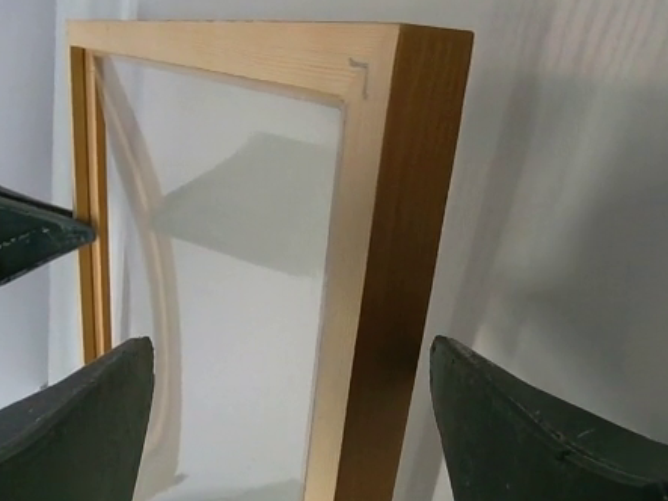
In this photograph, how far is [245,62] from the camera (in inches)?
7.06

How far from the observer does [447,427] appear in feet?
0.446

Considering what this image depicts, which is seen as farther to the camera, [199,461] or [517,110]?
[199,461]

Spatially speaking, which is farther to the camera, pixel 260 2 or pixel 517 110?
pixel 260 2

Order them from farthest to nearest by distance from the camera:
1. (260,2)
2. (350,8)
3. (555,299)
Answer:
(260,2)
(350,8)
(555,299)

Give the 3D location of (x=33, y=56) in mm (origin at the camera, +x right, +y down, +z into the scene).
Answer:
(-373, -241, 713)

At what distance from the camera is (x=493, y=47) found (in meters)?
0.165

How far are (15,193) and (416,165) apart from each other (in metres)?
0.355

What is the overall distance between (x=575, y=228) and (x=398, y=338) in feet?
0.163

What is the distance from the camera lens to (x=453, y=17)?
17.7cm

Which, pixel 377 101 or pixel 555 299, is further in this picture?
pixel 555 299

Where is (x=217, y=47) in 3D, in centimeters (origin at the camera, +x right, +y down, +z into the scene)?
(-3.9, -6.8, 19.7)

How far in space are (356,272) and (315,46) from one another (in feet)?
0.183

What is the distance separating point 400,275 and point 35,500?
0.083 metres

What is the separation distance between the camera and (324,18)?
232 mm

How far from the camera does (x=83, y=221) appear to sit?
41.1 centimetres

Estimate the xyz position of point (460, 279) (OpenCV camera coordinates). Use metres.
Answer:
(0.036, 0.008, 0.173)

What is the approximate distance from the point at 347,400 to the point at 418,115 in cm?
6.4

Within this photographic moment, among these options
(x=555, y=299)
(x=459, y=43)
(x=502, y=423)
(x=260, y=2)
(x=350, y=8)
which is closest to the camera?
(x=502, y=423)

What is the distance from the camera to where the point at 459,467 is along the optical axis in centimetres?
12.5

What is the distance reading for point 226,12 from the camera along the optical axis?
30.7 cm

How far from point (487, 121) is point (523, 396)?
0.287 ft

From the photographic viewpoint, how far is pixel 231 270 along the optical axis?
277 millimetres
